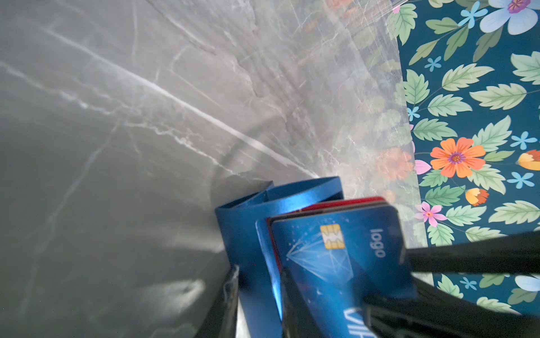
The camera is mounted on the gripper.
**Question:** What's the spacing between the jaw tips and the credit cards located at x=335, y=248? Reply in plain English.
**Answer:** The gap from the gripper tips to the credit cards located at x=335, y=248 is around 42 mm.

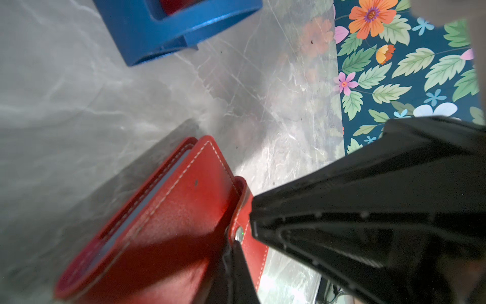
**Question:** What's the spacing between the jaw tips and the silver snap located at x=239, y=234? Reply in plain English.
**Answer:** The gap from the gripper tips to the silver snap located at x=239, y=234 is around 8 mm.

